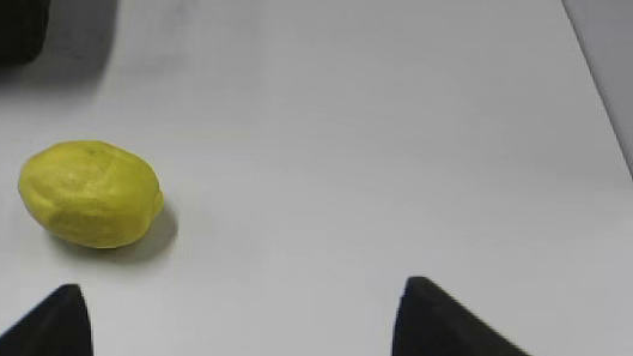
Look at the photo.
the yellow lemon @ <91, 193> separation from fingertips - 25 cm.
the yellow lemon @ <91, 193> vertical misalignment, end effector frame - Down: 6 cm.
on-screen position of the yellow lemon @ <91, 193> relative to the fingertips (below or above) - Above.
